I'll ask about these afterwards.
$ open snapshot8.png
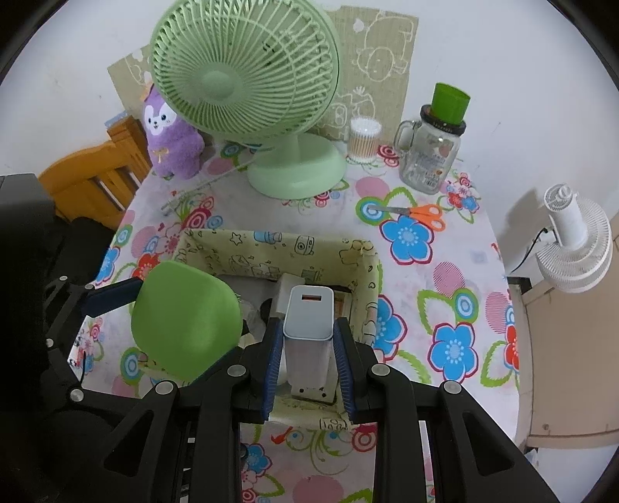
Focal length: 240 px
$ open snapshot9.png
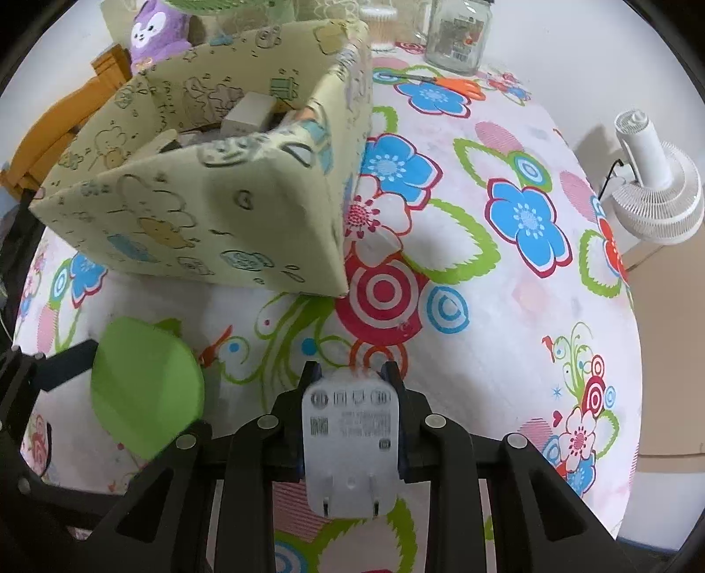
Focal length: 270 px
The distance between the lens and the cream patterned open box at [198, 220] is 8 cm.
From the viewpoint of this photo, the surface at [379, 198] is 17 cm away.
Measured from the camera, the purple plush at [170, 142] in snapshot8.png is 34 cm away.
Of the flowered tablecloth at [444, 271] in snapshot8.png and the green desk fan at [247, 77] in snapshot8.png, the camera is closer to the green desk fan.
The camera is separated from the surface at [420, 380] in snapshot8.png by 23 cm.
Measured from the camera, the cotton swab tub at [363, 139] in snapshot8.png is 35 cm away.
